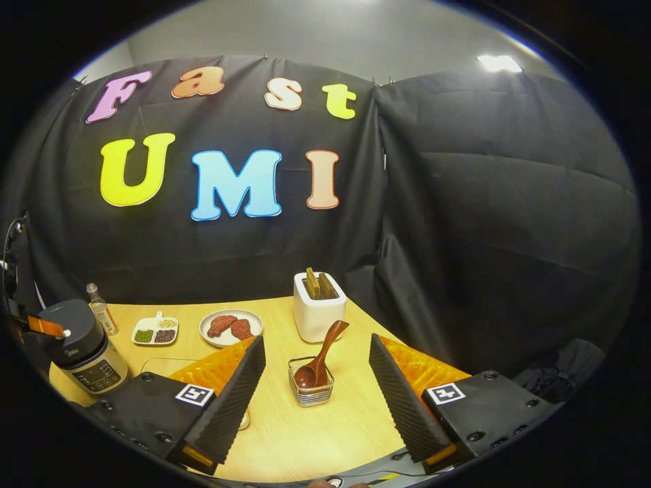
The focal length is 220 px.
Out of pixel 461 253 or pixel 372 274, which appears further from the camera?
pixel 372 274

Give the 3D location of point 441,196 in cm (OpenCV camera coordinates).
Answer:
(52.1, -24.5, 85.6)

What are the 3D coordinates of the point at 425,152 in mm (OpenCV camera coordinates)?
(487, -500, 885)

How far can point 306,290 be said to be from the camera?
0.605m

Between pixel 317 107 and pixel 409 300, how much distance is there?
1181 mm

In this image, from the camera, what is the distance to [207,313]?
2.159ft

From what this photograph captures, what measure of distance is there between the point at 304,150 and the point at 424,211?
0.640 meters

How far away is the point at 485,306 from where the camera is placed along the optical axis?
2.239ft

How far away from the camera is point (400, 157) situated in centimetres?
100.6

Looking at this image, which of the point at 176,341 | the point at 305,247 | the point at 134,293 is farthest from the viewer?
the point at 305,247

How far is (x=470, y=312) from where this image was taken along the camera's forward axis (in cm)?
73.8

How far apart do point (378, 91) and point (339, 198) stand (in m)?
0.897

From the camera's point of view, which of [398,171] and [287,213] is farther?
[398,171]

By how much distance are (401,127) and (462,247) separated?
768 millimetres

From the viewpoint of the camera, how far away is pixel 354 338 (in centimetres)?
60.8

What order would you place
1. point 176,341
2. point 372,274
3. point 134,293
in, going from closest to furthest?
1. point 176,341
2. point 134,293
3. point 372,274

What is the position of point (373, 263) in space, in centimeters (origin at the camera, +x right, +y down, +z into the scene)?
(25.5, 11.5, 112.9)

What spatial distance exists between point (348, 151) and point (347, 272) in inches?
28.54

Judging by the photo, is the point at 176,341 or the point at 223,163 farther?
the point at 223,163

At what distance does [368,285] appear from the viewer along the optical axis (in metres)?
1.107

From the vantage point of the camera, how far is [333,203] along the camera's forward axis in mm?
1038

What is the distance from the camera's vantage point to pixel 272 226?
0.893 metres

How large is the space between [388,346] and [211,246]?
0.804 meters
